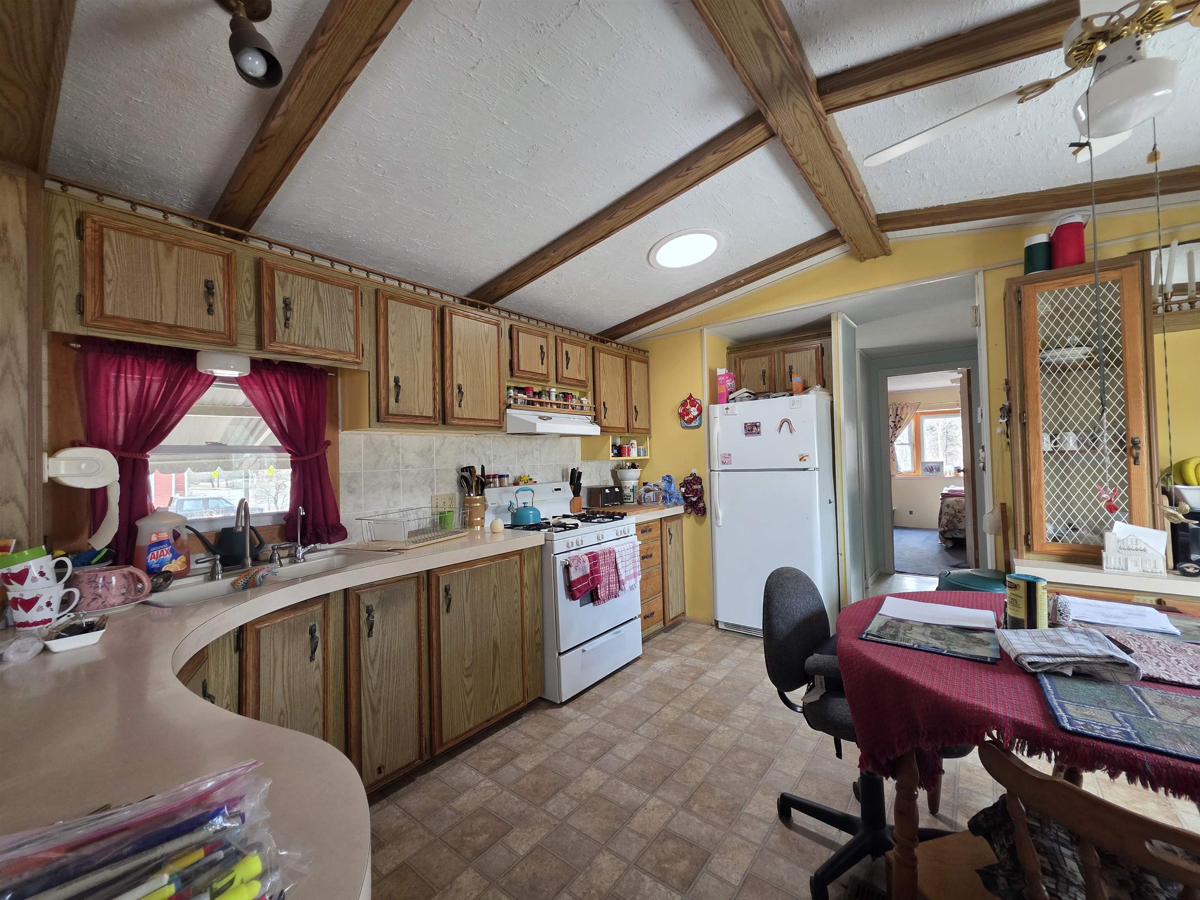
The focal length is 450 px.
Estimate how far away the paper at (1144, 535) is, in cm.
186.4
